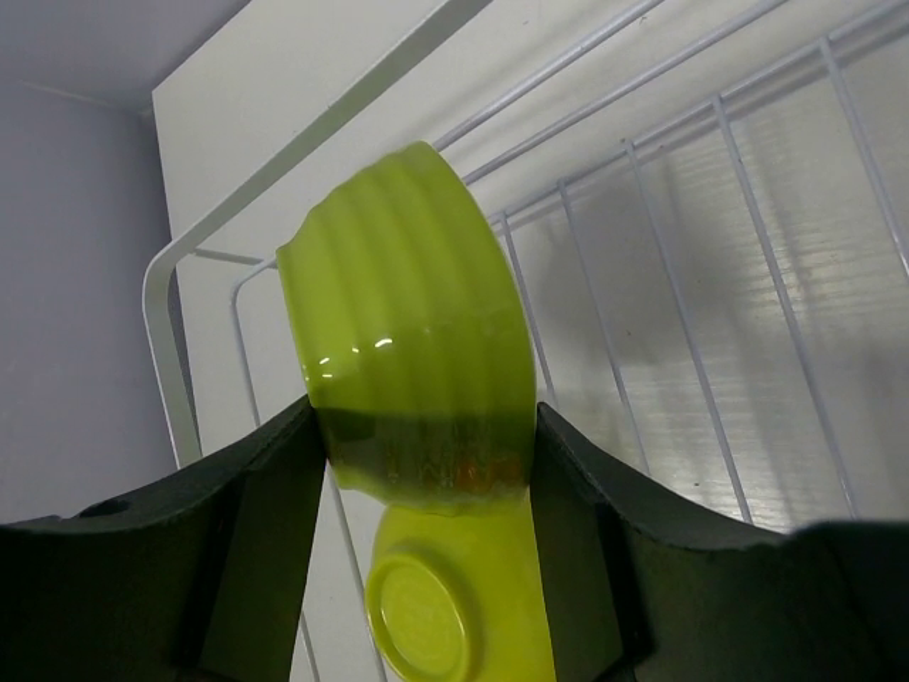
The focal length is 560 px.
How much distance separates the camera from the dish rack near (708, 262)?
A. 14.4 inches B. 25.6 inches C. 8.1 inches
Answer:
C
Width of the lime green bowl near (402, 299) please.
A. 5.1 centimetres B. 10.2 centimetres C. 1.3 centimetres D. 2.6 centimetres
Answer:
A
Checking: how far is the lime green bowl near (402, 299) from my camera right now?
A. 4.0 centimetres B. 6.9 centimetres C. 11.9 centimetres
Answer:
C
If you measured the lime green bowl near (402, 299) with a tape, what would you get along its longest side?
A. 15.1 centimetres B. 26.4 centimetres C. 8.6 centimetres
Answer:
C
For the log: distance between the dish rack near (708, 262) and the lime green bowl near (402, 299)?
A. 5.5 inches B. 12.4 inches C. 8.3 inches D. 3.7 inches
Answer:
A
